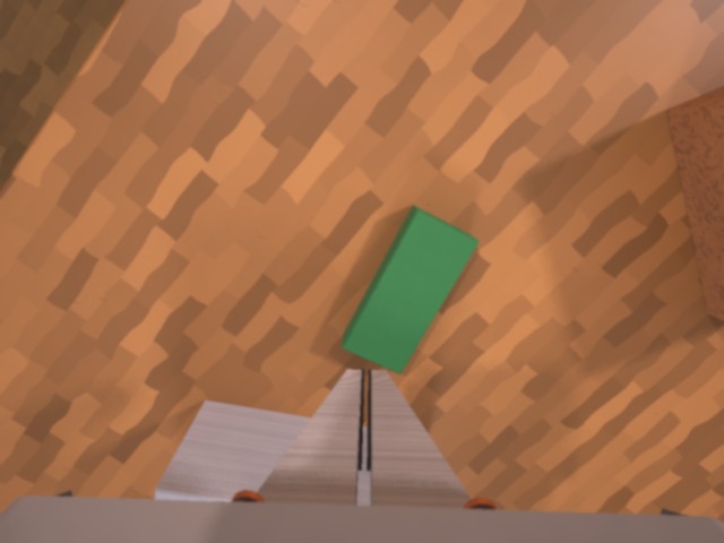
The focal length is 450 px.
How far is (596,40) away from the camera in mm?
203

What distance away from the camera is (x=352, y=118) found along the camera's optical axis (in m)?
0.210

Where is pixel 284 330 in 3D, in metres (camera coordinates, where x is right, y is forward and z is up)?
(-0.042, 0.240, -0.032)

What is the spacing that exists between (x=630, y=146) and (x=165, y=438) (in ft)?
0.961

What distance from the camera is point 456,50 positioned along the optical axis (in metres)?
0.203

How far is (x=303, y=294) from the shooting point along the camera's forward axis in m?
0.234

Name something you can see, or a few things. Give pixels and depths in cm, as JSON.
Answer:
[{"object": "block", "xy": [407, 290], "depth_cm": 21.7}]

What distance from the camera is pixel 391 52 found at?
20.3 centimetres

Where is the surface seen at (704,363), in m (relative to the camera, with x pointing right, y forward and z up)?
(0.193, 0.252, -0.052)

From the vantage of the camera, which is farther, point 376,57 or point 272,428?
point 272,428

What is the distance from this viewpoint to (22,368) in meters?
0.242

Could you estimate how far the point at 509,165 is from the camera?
0.715 ft

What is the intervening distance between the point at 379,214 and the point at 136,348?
0.150 meters

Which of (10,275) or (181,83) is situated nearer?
(181,83)

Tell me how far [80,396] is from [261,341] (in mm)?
107

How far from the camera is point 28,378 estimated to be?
0.800ft

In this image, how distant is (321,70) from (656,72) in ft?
0.512

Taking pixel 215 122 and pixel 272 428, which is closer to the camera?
pixel 215 122
